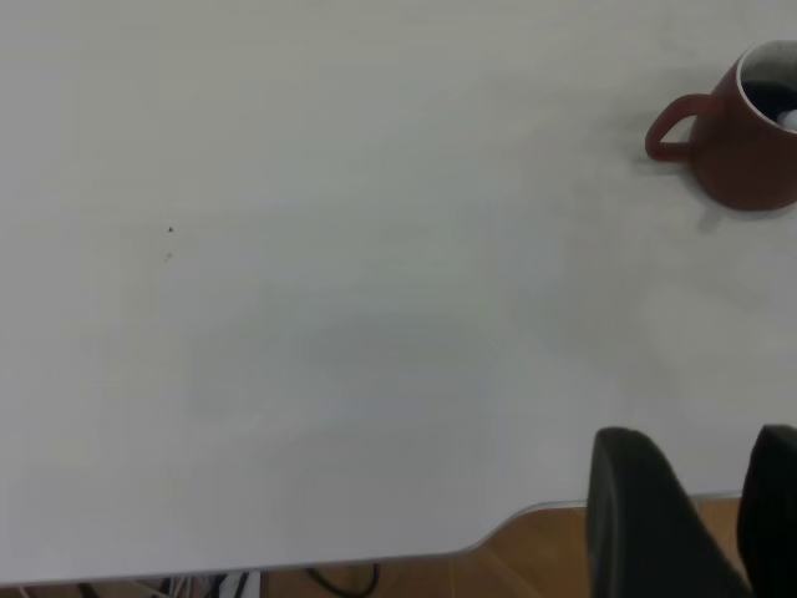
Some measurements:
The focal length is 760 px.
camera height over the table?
about 18.5 inches

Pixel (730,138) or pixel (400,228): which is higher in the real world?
pixel (730,138)

